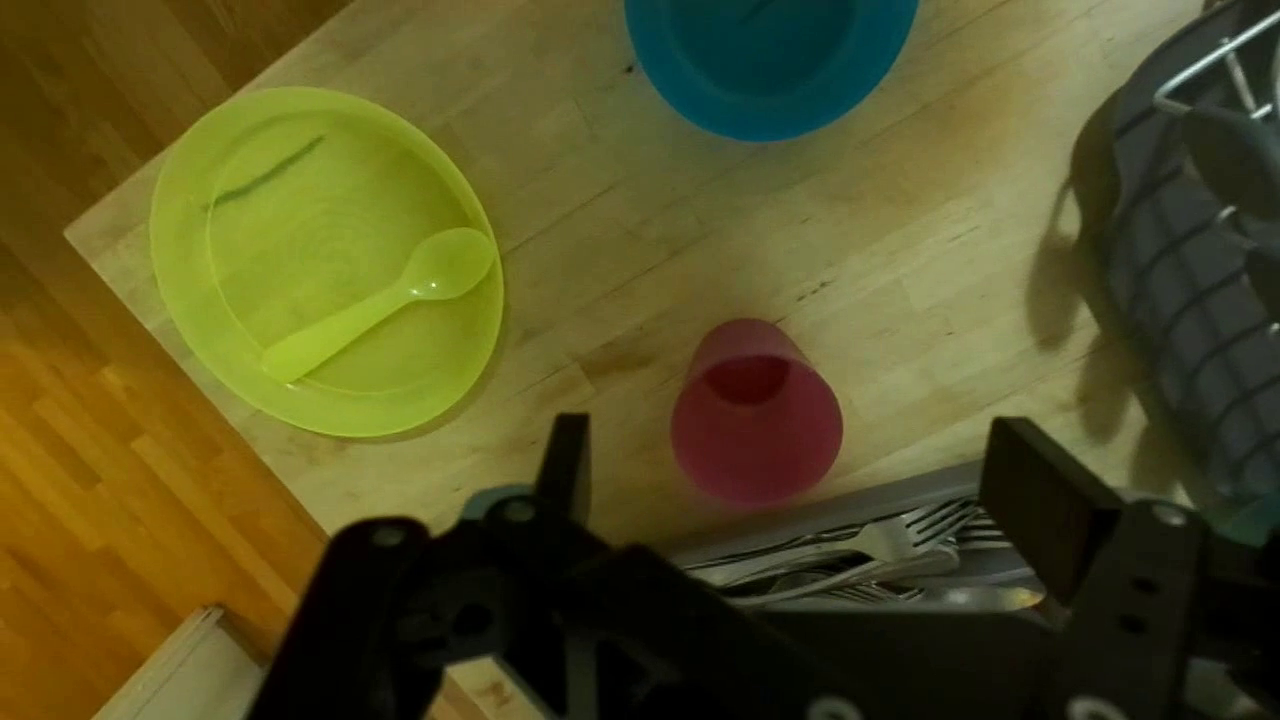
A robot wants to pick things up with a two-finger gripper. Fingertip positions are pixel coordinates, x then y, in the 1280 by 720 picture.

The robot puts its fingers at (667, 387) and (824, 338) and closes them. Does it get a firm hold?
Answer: Yes

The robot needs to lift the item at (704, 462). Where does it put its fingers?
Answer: [[662, 412], [842, 385]]

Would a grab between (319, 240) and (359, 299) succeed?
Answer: No

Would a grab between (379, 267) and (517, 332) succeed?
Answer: Yes

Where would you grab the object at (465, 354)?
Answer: [[351, 284], [389, 340]]

